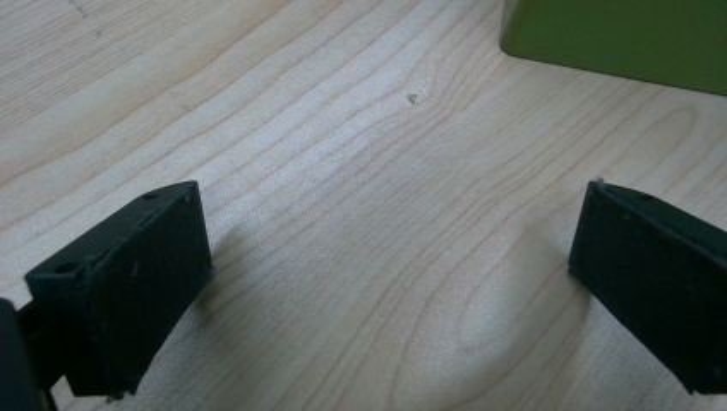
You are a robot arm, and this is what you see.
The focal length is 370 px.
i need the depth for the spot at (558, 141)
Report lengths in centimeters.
10.3 centimeters
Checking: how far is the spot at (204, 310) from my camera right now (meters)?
0.084 meters
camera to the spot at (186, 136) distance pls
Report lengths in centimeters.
10.2 centimeters
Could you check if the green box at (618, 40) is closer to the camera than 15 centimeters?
yes
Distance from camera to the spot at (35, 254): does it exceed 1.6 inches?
yes
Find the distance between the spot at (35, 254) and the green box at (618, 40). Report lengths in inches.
6.4 inches
